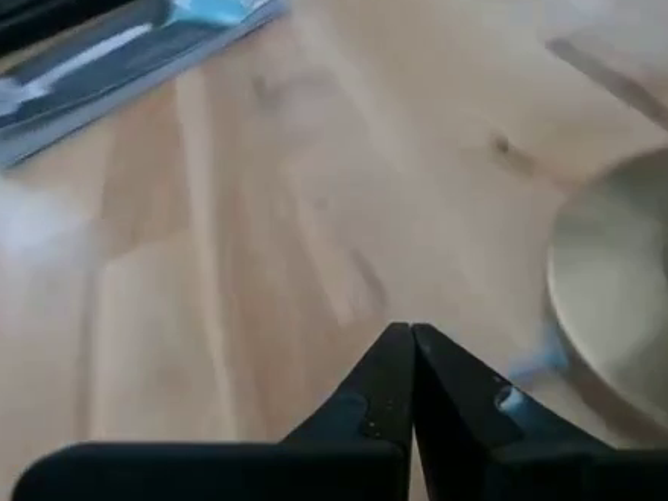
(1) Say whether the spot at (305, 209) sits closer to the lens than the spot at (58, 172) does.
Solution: yes
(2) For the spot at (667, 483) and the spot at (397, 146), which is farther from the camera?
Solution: the spot at (397, 146)
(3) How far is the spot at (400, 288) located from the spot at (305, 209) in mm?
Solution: 59mm
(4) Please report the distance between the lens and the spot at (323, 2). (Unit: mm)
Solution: 326mm
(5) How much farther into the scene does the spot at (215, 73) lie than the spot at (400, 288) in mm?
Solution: 147mm
